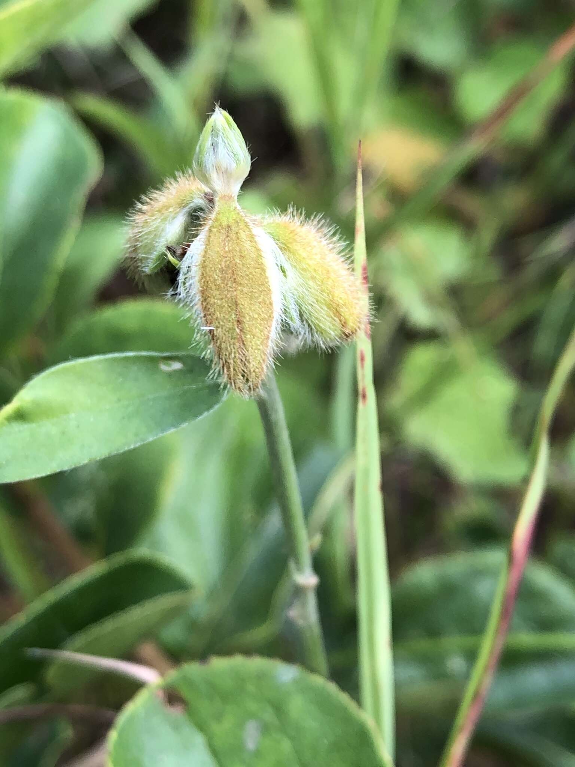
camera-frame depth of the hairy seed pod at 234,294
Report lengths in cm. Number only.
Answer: 8.7
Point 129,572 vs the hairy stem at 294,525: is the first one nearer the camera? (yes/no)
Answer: no
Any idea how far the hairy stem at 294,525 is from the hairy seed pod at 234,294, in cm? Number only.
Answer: 2.8
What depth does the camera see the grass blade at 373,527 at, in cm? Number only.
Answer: 11.1
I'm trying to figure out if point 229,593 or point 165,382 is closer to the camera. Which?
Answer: point 165,382
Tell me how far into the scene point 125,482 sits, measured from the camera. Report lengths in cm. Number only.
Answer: 15.7
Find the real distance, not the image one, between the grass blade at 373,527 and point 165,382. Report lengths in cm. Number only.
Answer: 3.2
